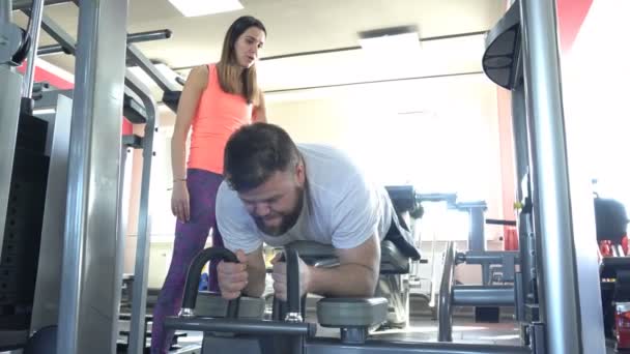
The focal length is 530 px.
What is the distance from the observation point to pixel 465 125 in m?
5.21

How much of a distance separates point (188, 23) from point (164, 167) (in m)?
2.31

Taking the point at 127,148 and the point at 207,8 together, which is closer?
the point at 127,148

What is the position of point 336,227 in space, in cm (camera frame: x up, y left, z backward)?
(-10, -4, -104)

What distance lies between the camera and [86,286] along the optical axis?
2.41ft

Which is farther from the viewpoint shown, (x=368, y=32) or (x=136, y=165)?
(x=136, y=165)

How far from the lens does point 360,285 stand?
3.02 ft

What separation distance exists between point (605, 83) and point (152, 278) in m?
4.75

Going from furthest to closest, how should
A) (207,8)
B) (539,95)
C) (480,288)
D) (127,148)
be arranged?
(207,8), (127,148), (480,288), (539,95)

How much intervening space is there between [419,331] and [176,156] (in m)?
2.12

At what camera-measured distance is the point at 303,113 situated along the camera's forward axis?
5871 millimetres

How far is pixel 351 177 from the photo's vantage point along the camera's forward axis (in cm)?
108

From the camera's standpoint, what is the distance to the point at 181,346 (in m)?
2.11

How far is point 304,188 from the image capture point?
3.36 feet

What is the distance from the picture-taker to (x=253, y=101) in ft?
5.58

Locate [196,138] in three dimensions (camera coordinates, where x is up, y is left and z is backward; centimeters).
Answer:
(12, 36, -158)

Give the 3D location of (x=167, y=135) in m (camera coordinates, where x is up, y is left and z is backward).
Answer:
(0.50, 1.76, -6.29)

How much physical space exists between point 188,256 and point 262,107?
0.60 meters

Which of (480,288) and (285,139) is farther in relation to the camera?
(480,288)

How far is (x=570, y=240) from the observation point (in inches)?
24.8

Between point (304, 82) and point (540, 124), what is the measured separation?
489cm

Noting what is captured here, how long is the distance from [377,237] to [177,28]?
12.0 feet

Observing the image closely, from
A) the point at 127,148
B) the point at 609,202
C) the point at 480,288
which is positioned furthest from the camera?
the point at 609,202
